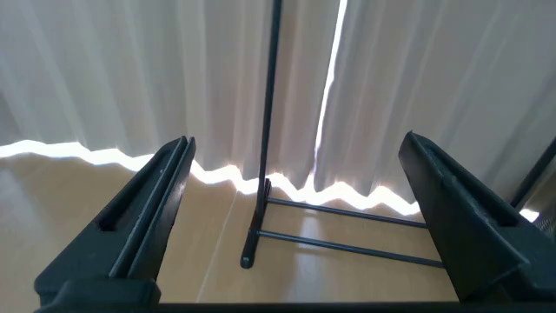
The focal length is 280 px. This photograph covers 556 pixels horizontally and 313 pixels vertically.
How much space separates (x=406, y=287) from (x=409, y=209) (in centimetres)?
34.3

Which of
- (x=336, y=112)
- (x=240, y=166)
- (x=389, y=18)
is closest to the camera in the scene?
(x=389, y=18)

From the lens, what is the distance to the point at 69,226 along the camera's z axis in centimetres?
98.3

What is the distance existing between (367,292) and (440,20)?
2.680 ft

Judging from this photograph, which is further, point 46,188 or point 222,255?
point 46,188

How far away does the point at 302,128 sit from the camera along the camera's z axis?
40.57 inches

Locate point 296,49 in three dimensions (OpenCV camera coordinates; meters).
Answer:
(0.065, -0.331, 0.914)

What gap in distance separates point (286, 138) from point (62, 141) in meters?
1.005

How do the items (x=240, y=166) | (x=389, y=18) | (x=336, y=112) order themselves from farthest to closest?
1. (x=240, y=166)
2. (x=336, y=112)
3. (x=389, y=18)

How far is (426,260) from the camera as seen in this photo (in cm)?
94.6

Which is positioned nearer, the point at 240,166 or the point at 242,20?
the point at 242,20

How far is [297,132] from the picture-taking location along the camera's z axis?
1052 mm

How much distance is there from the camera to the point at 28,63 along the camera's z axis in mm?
1056

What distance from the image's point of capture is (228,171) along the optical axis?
3.988 feet

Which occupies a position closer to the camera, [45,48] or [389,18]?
[389,18]

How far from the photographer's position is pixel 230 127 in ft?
3.598

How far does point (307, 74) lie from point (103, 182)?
2.989ft

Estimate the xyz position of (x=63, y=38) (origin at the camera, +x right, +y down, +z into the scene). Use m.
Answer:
(-0.726, -0.392, 0.974)

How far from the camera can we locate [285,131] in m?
1.086

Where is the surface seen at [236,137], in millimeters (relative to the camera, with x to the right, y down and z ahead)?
(-154, -63, 1118)

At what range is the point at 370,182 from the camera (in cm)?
111.9

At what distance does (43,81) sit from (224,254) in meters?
0.963

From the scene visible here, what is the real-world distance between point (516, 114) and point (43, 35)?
158.4 centimetres
